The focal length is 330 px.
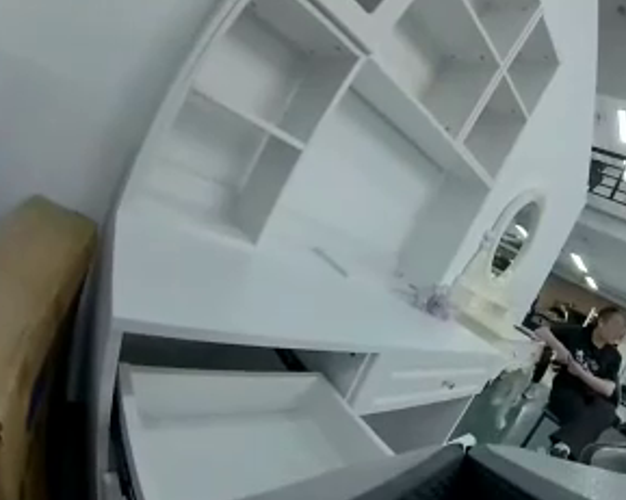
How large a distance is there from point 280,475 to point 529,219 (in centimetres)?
210.7

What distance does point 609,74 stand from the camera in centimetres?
337.2

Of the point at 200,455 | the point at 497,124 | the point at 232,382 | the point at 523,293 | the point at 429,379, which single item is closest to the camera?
the point at 200,455

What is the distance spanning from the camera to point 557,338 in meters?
1.652

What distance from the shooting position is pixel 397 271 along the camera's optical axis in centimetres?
133.6

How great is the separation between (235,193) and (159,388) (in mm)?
598

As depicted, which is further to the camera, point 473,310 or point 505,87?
point 473,310

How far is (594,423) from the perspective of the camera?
1.144 m

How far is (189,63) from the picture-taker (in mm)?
584

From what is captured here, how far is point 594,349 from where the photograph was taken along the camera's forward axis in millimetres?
1430

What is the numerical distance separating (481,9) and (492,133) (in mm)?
495

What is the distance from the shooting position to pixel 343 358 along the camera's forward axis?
0.597 metres

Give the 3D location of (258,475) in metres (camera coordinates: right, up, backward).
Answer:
(-0.098, -0.306, -0.424)

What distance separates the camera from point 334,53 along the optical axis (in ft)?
2.507

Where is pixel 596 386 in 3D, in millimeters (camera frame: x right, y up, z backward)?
(1532, -779, -1252)

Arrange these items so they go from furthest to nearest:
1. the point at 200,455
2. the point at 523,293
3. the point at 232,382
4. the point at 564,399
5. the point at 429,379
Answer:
the point at 523,293 → the point at 564,399 → the point at 429,379 → the point at 232,382 → the point at 200,455

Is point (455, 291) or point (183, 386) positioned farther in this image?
point (455, 291)

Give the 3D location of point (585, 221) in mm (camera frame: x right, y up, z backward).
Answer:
(3679, 518, -3471)

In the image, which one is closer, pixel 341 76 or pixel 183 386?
pixel 183 386

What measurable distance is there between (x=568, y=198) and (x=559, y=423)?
1733 mm

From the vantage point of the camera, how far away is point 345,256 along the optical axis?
121.7 centimetres

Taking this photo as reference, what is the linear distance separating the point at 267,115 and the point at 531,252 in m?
1.981

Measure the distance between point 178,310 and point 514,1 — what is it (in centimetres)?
136.3
